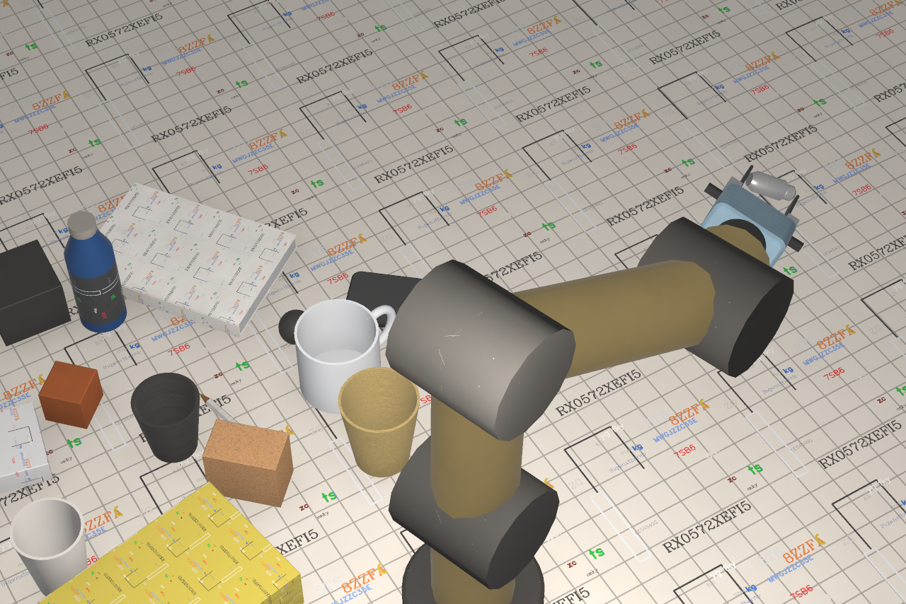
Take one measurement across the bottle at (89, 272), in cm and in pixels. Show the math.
Physical size ≈ 5.2 cm
Edge pixels: (69, 277), (116, 266)
Apparent size = √((116 - 69)² + (277 - 266)²) = 48 px
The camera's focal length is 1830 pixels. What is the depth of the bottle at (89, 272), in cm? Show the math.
Depth = focal length × physical size / apparent size = 1830 × 5.2 / 48 = 198.2 cm
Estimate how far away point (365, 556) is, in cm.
188.4
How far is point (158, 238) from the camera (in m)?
2.134
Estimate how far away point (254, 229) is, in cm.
214.2
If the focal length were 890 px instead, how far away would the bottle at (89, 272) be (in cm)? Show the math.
Depth = focal length × physical size / apparent size = 890 × 5.2 / 48 = 96.4 cm
